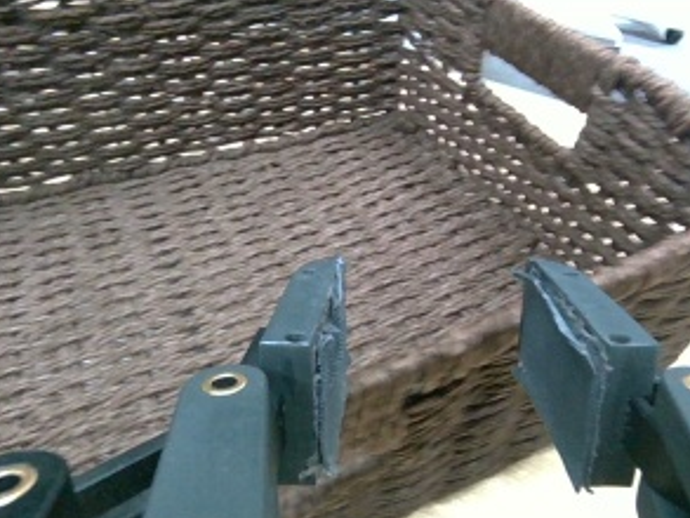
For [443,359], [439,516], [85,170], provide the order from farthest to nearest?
[85,170] → [439,516] → [443,359]

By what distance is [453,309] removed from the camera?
0.837 feet

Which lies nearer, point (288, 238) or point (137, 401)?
point (137, 401)

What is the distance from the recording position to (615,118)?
0.24 metres

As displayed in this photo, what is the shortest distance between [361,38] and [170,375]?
241 millimetres

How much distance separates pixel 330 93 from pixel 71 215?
0.18 metres

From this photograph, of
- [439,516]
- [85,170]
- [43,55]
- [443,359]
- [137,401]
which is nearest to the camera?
[443,359]

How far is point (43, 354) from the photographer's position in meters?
0.25

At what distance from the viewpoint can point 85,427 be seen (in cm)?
22.1

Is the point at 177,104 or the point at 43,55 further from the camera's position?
the point at 177,104

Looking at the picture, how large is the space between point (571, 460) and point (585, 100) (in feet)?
0.72

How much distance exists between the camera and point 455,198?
31.1 centimetres

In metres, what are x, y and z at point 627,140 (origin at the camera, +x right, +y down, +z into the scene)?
(0.135, -0.057, 0.233)

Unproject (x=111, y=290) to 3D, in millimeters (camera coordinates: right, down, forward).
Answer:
(-117, 16, 270)

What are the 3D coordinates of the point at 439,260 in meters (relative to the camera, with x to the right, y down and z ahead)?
(0.052, 0.001, 0.277)

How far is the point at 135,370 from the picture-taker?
0.24m

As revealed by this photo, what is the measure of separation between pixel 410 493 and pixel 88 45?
10.78 inches

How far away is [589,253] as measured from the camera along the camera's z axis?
0.26 meters

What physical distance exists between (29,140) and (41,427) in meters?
0.16

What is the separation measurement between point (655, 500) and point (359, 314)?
0.20m

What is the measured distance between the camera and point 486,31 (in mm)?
286

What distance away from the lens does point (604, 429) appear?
0.07 m

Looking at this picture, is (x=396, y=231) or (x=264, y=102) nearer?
(x=396, y=231)
